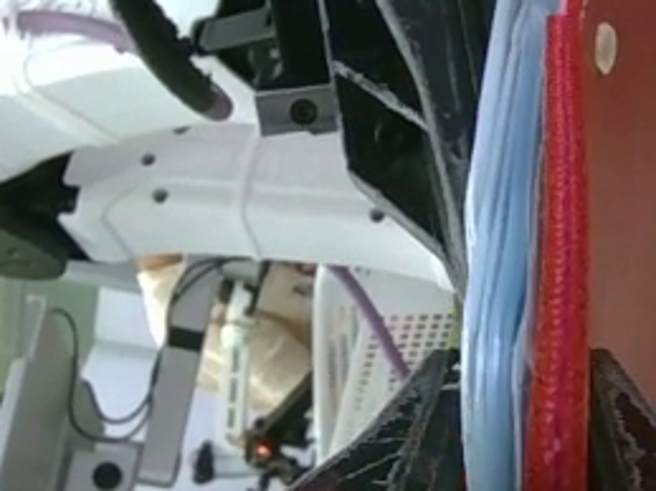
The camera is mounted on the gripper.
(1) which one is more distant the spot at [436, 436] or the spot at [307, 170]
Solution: The spot at [307, 170].
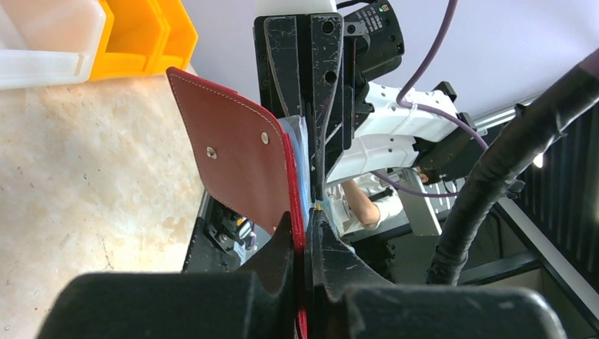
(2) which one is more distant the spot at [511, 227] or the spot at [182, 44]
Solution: The spot at [511, 227].
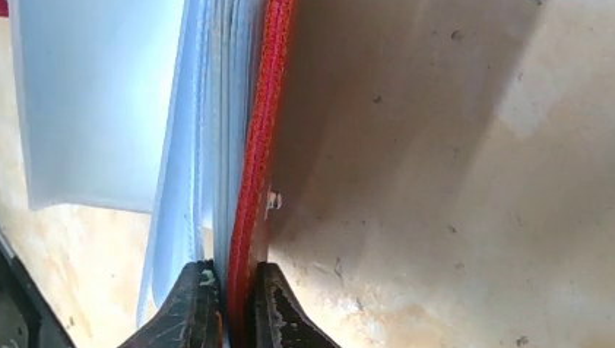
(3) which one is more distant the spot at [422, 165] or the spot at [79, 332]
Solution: The spot at [79, 332].
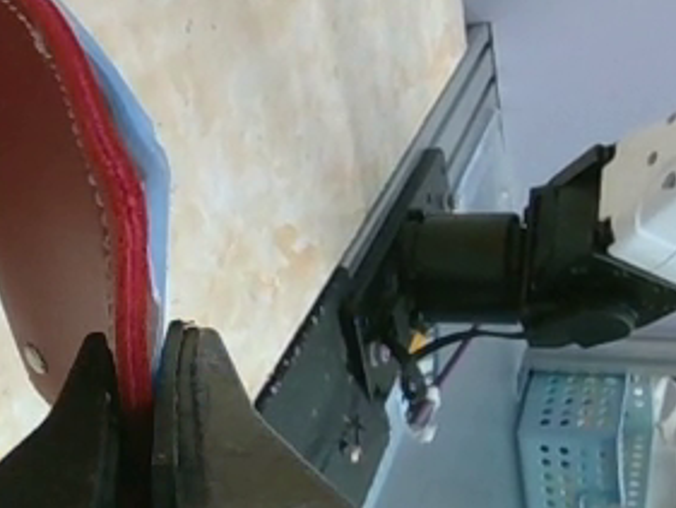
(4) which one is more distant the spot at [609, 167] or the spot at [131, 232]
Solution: The spot at [609, 167].
